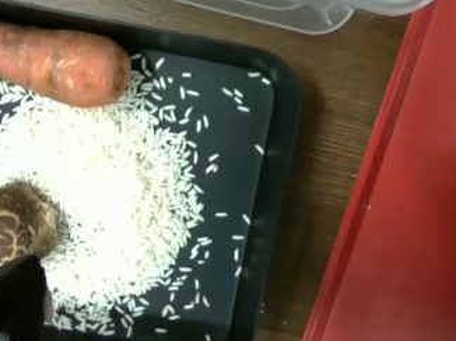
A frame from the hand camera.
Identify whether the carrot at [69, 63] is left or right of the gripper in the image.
left

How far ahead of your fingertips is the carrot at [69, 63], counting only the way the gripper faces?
4.9 in

